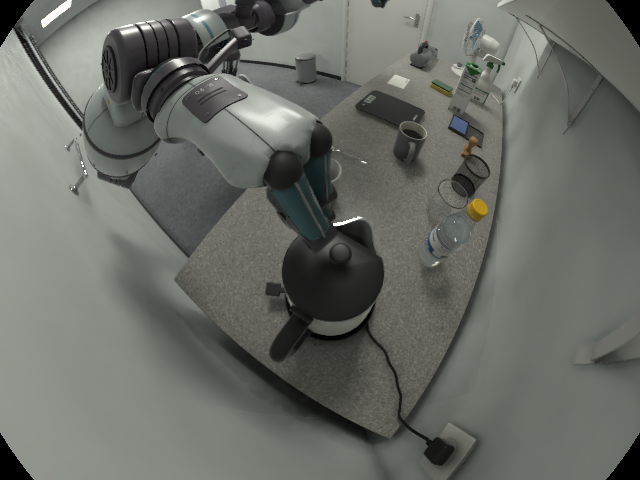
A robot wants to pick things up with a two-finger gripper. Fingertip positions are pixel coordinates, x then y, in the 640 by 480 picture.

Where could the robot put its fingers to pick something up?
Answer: [[393, 137], [424, 149]]

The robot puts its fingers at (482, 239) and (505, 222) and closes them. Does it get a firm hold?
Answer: No

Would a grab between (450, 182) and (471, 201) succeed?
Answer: No

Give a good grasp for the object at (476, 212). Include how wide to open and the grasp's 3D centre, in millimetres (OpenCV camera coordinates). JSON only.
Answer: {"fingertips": [[459, 204], [480, 229]], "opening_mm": 54, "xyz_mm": [243, -38, 306]}

